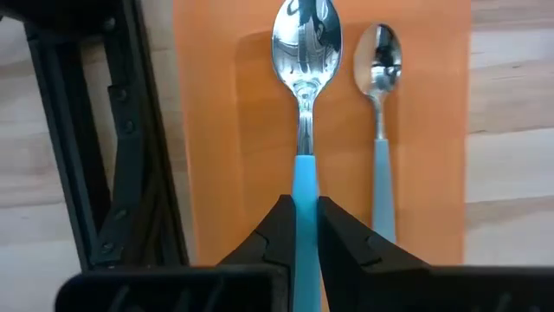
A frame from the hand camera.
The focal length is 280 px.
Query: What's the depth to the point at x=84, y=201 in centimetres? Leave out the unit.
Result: 20.2
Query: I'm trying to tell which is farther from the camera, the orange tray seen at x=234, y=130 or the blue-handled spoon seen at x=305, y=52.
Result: orange tray
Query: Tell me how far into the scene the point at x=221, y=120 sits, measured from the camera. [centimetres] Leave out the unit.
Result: 19.9
